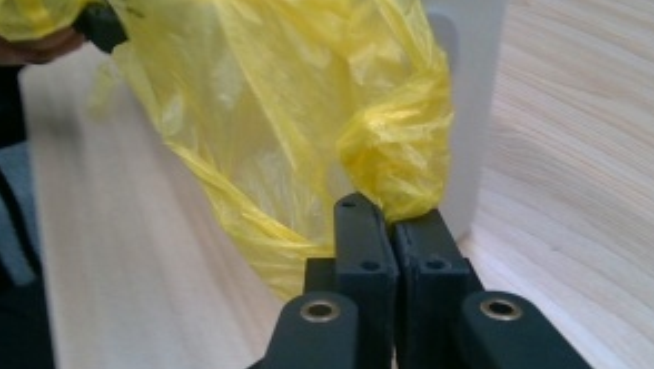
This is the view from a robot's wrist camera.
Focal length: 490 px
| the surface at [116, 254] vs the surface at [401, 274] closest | the surface at [401, 274] |
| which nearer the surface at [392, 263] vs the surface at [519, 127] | the surface at [392, 263] |
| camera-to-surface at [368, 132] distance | 96 mm |
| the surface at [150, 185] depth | 318 mm |
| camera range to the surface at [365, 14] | 111 mm |
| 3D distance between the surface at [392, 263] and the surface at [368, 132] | 29 mm |
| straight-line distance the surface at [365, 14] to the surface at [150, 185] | 244 mm |
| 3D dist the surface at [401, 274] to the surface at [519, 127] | 250 mm |
